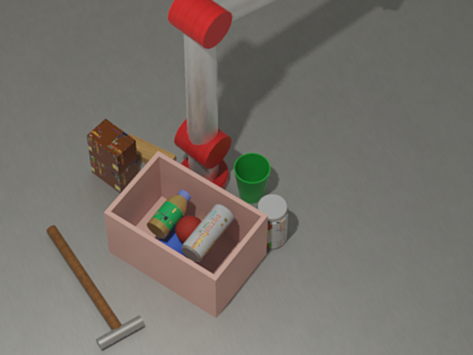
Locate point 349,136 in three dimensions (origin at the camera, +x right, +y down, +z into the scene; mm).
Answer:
(274, -99, 3579)

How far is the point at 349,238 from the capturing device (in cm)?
342.2

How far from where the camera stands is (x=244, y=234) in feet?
11.038

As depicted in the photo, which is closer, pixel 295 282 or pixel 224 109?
pixel 295 282

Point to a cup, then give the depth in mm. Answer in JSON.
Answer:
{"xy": [251, 176], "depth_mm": 3482}

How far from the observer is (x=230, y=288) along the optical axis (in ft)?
10.773

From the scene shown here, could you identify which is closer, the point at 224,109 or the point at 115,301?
the point at 115,301

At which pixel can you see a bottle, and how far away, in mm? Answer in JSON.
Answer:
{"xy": [168, 214], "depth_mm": 3280}

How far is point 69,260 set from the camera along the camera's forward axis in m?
3.358

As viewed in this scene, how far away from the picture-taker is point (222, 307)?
330.4cm

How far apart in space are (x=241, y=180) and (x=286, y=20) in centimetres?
57.9

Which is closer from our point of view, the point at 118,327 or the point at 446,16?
the point at 118,327

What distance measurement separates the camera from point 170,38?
3743mm

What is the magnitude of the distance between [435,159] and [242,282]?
22.67 inches

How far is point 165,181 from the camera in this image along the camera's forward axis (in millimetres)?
3410

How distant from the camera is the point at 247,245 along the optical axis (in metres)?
3.237

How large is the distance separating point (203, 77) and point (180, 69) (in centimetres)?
57.4

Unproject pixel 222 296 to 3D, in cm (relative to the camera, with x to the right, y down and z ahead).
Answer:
(-3.0, 26.2, 326.6)

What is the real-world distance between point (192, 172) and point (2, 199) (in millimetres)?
482
